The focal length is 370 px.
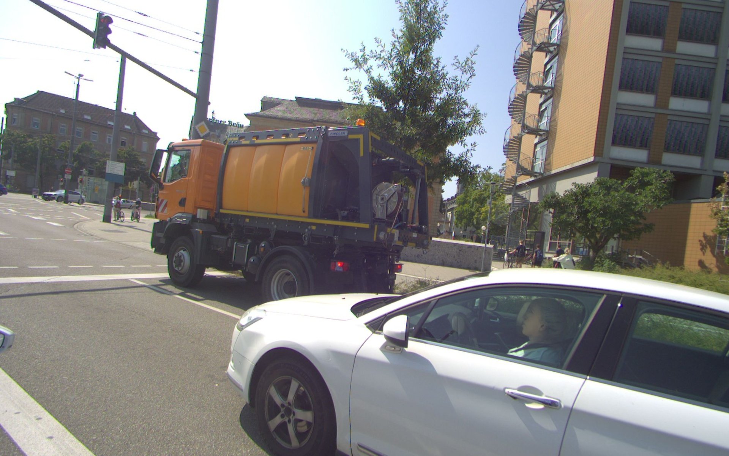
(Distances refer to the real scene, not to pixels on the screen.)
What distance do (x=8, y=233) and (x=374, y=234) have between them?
49.5 ft

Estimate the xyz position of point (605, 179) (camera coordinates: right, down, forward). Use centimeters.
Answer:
(1413, -333, 2213)

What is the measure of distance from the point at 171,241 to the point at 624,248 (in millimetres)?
29257

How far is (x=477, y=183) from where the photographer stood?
7.53 meters

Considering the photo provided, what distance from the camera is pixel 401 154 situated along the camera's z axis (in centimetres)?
649

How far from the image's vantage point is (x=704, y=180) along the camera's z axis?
24.8 m

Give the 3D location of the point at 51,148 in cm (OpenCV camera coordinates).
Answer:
(-5802, -1591, 6896)

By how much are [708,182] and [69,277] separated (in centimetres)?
3370

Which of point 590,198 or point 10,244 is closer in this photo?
point 10,244

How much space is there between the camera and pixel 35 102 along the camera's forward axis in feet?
237

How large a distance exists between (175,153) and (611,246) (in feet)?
100

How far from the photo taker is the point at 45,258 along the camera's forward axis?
8.86 metres

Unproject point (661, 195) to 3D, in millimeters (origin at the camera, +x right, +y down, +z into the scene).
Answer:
(15167, -2114, 19260)

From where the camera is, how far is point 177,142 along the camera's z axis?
8244 millimetres

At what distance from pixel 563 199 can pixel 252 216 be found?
938 inches

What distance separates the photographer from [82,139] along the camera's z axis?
252ft

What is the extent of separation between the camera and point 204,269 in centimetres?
763

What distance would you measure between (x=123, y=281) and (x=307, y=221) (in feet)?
14.6

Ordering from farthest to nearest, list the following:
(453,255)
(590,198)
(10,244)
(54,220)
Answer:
(590,198) > (54,220) > (453,255) > (10,244)

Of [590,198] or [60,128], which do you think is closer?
[590,198]

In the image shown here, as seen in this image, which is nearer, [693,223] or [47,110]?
[693,223]

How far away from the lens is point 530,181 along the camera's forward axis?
35714mm

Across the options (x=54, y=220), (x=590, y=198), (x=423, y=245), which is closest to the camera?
(x=423, y=245)
